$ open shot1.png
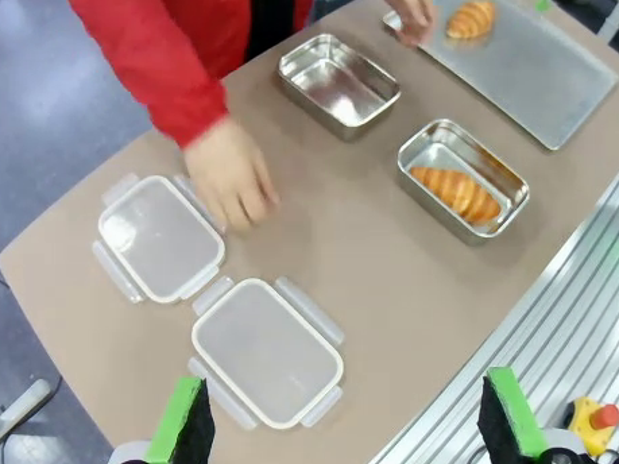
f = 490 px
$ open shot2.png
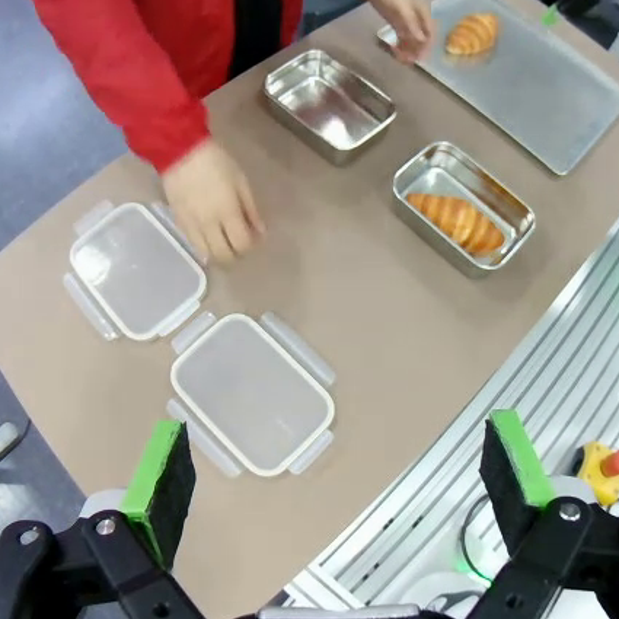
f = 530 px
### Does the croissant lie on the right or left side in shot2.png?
right

